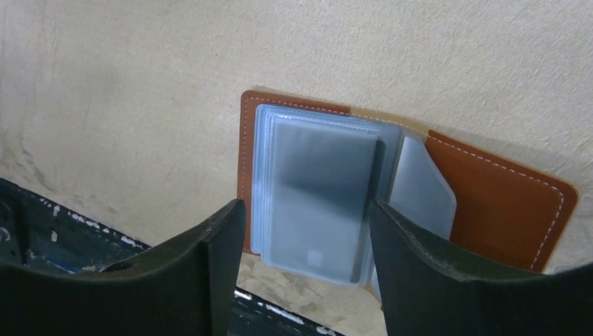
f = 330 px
Pixel (426, 212) — depth?
157 mm
Pixel (206, 88) — depth?
187 mm
Pixel (386, 79) — depth?
150 mm
Pixel (13, 32) — depth?
226 mm
